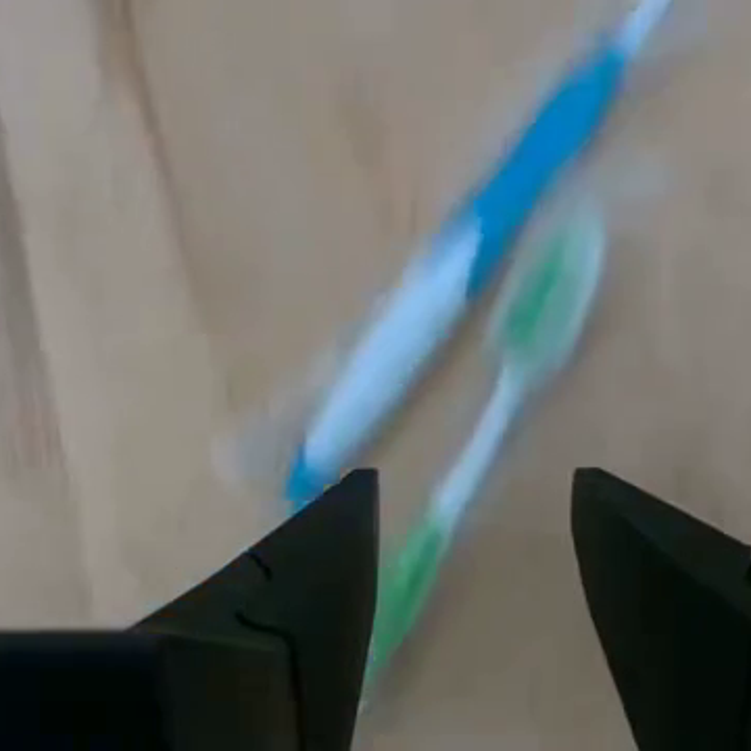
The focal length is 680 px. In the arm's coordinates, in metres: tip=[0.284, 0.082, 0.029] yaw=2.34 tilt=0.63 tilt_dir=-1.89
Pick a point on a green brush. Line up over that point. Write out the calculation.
Green brush: pixel (541, 313)
Where the gripper would land: (510, 496)
Offset right in the picture: about 0.008 m
Offset up in the picture: about 0.038 m
Picture right, in the arm's axes = (cos(yaw), sin(yaw)) = (cos(2.34), sin(2.34)) = (-0.696, 0.718)
Picture up, in the arm's axes = (-sin(yaw), cos(yaw)) = (-0.718, -0.696)
Move = offset right * picture right + offset up * picture up = 0.008 * (-0.696, 0.718) + 0.038 * (-0.718, -0.696) = (-0.033, -0.021) m
New position = tip + move = (0.284, 0.082) + (-0.033, -0.021) = (0.251, 0.061) m
Length of the move = sqrt((-0.033)^2 + (-0.021)^2) = 0.039 m
Lined up already (within 0.02 m)? 0.039 >= 0.02, so no
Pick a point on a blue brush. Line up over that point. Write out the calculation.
Blue brush: pixel (457, 247)
Where the gripper would land: (510, 496)
Offset right in the picture: about -0.011 m
Offset up in the picture: about 0.055 m
Picture right, in the arm's axes = (cos(yaw), sin(yaw)) = (cos(2.34), sin(2.34)) = (-0.696, 0.718)
Picture up, in the arm's axes = (-sin(yaw), cos(yaw)) = (-0.718, -0.696)
Move = offset right * picture right + offset up * picture up = -0.011 * (-0.696, 0.718) + 0.055 * (-0.718, -0.696) = (-0.032, -0.046) m
New position = tip + move = (0.284, 0.082) + (-0.032, -0.046) = (0.252, 0.036) m
Length of the move = sqrt((-0.032)^2 + (-0.046)^2) = 0.056 m
Lined up already (within 0.02 m)? 0.056 >= 0.02, so no
